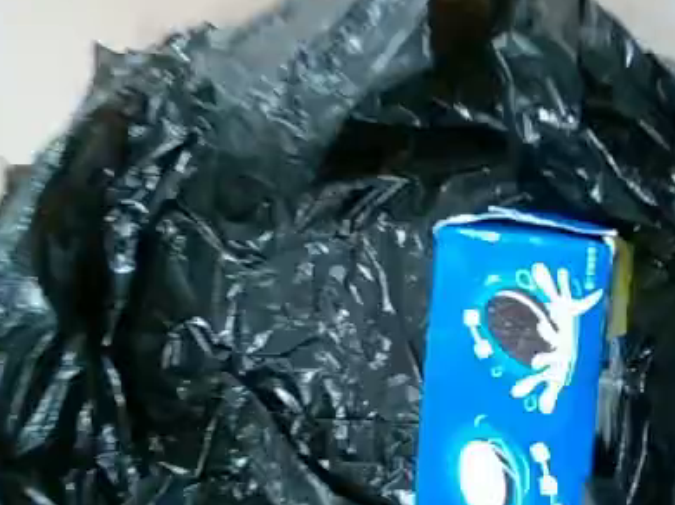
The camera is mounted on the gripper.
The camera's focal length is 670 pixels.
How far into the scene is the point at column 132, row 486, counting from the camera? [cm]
32.4
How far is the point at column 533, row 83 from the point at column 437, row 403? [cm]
9.8
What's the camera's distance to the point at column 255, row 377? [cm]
29.6
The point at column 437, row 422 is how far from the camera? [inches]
7.7
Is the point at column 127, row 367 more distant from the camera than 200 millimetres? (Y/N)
Y
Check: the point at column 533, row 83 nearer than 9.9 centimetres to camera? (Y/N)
N
